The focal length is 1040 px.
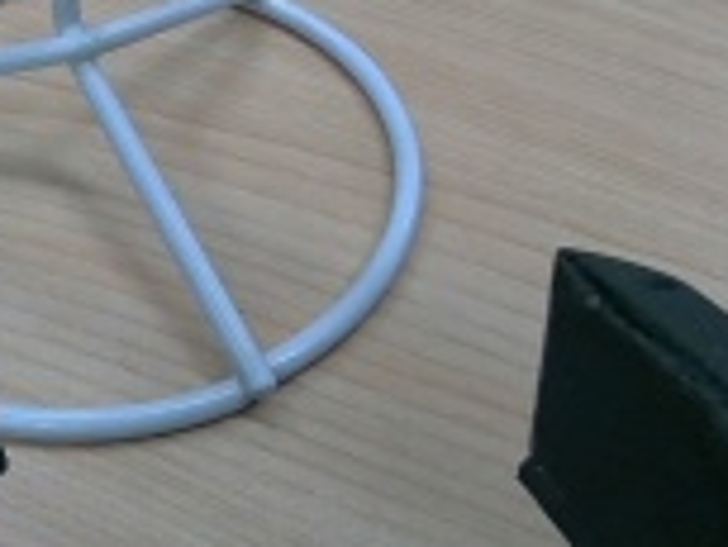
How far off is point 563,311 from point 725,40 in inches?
7.30

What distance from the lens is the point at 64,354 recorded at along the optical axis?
183 mm

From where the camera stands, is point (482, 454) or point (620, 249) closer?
point (482, 454)

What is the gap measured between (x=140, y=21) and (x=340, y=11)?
6.8cm

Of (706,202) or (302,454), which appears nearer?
(302,454)

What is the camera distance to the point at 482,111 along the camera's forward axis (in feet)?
0.784

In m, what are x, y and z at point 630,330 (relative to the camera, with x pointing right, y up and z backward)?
(0.022, -0.005, -0.093)

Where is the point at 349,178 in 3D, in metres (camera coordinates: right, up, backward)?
(-0.004, 0.020, -0.220)

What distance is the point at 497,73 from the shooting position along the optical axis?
24.9 centimetres

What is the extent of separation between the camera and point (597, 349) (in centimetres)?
9.7

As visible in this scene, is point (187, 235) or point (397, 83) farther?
point (397, 83)

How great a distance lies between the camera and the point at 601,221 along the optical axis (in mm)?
221

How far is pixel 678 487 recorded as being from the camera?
0.086m

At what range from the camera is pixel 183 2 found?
22.0 cm

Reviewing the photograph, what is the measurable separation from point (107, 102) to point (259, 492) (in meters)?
0.079

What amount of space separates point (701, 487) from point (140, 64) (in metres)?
0.183

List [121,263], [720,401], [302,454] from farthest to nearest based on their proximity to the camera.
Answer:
1. [121,263]
2. [302,454]
3. [720,401]

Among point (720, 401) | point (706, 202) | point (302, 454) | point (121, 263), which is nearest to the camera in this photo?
point (720, 401)

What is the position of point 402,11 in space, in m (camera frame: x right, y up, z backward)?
(0.008, 0.065, -0.260)

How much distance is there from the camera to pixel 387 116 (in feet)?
0.748

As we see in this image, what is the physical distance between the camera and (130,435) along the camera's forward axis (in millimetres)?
172

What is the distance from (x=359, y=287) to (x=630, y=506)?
0.107 metres
